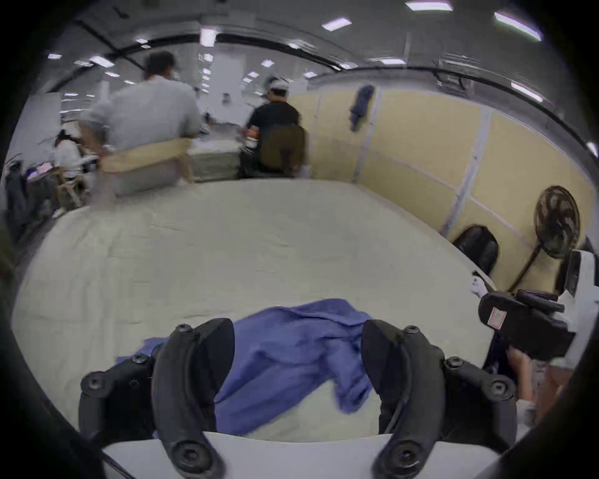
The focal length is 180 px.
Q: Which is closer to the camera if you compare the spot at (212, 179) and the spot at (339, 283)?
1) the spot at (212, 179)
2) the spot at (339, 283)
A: 2
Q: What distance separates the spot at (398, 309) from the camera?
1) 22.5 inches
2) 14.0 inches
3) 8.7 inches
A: 2
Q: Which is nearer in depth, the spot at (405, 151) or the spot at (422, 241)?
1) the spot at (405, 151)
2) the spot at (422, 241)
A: 2
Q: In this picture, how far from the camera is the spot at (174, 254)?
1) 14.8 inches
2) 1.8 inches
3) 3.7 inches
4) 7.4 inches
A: 1
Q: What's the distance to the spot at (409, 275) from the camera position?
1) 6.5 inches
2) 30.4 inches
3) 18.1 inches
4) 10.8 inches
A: 3
